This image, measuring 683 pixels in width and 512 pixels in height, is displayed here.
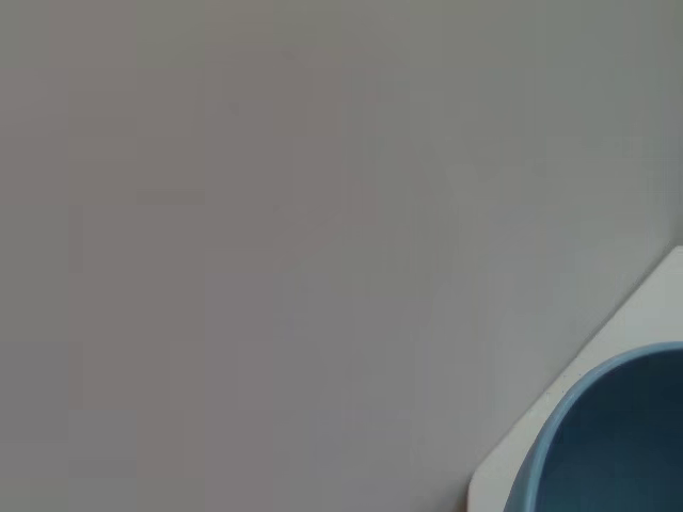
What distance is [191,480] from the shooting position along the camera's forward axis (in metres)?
0.30

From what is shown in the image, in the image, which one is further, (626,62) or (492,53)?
(626,62)

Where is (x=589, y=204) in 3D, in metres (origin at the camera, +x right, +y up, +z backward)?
(0.199, 0.043, -0.511)

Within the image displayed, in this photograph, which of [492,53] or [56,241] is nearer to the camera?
[56,241]

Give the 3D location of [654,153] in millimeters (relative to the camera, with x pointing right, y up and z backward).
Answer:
(278, 92, -571)

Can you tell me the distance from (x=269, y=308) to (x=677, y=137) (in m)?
0.47

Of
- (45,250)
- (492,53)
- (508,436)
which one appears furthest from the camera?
(508,436)

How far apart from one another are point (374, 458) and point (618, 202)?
0.32m

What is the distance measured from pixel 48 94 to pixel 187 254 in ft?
0.27

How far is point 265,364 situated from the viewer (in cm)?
31.5

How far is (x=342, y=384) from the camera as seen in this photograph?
35.4 cm

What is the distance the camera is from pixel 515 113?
417 millimetres

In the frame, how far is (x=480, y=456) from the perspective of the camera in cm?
45.8

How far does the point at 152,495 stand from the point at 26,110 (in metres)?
0.17

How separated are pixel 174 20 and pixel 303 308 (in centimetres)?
14.5

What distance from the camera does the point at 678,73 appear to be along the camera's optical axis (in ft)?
1.87

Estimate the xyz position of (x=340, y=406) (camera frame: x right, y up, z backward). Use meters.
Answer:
(0.004, -0.081, -0.356)

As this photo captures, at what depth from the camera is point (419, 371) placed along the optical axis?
1.309ft

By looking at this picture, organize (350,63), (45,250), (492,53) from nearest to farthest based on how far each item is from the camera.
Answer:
1. (45,250)
2. (350,63)
3. (492,53)

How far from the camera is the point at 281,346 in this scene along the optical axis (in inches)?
12.58

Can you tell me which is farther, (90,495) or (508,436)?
(508,436)

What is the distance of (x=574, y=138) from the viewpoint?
472 millimetres
